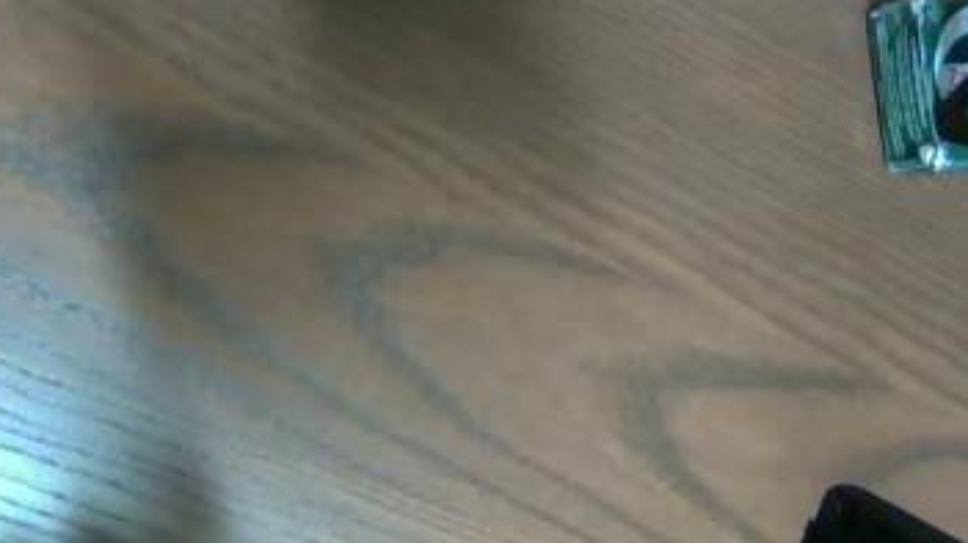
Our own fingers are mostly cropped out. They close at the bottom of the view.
Identify whether the green packet is left or right of the gripper in the image.
a. left
b. right
b. right
Ignoring left-right and up-down, how far ahead of the fingers along the gripper's axis is the green packet?
a. 24.9 centimeters
b. 86.1 centimeters
c. 46.3 centimeters
a. 24.9 centimeters
